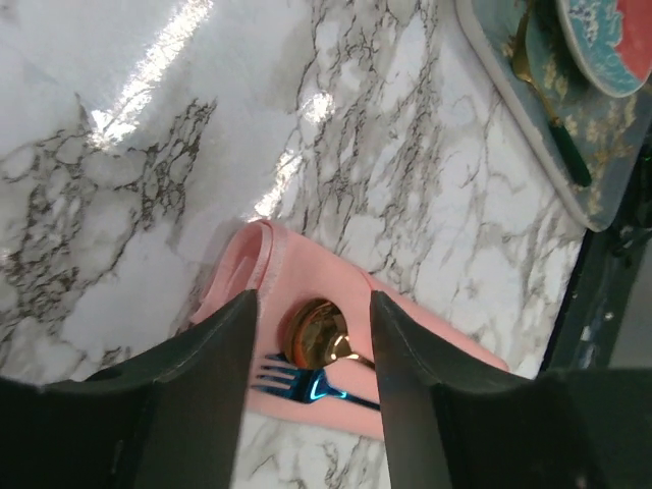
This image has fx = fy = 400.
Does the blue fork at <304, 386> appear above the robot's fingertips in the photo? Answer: no
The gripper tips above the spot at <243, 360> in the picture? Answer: yes
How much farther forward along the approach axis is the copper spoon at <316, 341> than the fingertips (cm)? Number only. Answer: 1.6
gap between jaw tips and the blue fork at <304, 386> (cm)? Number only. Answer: 8.8
